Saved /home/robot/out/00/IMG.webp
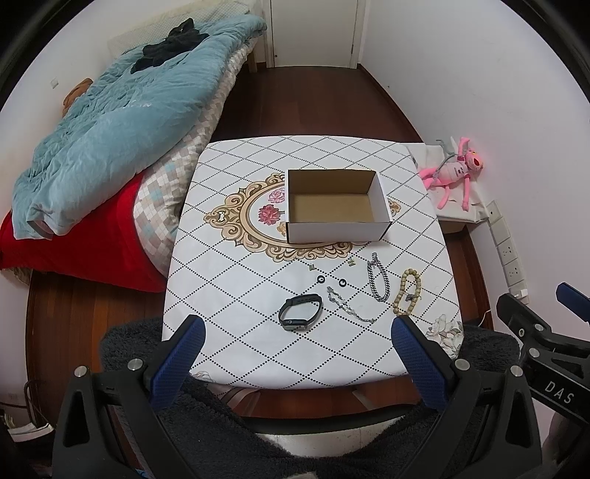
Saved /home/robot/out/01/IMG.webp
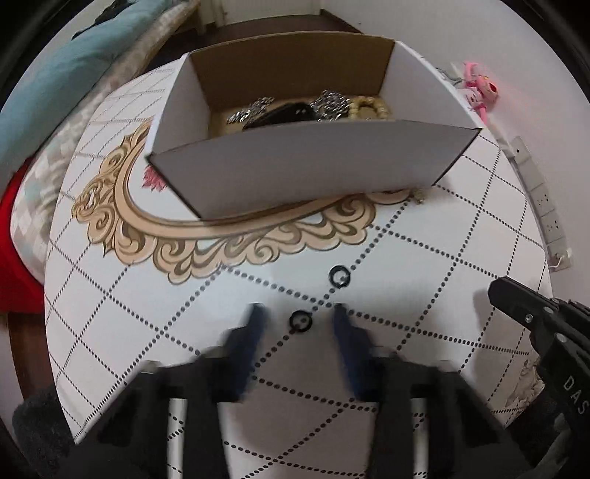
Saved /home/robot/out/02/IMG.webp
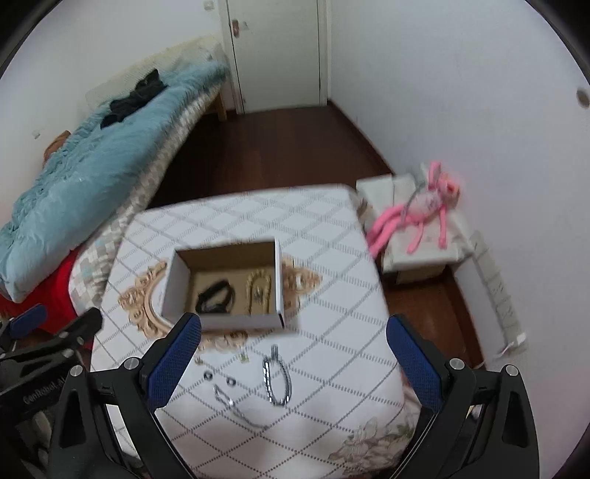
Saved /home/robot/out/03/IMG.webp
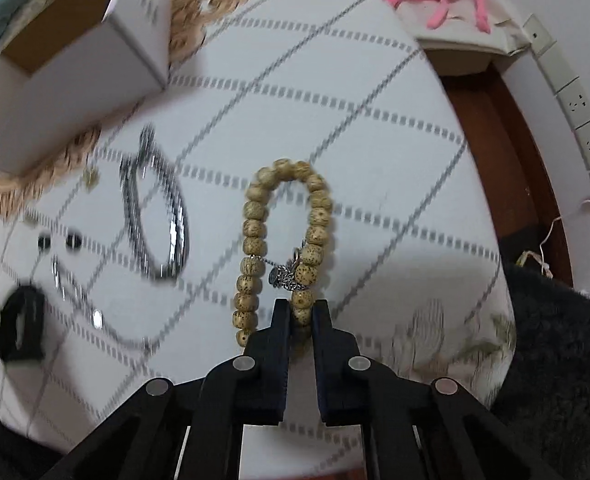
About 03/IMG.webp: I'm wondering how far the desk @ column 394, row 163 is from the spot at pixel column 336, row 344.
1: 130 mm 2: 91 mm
2
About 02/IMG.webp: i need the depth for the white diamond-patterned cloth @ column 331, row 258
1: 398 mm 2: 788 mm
1
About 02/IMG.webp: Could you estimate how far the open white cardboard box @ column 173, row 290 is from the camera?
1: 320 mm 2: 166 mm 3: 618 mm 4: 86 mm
1
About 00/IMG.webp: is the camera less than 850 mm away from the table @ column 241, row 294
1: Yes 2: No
1
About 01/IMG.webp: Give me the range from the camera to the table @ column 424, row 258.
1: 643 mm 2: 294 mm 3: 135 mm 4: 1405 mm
3
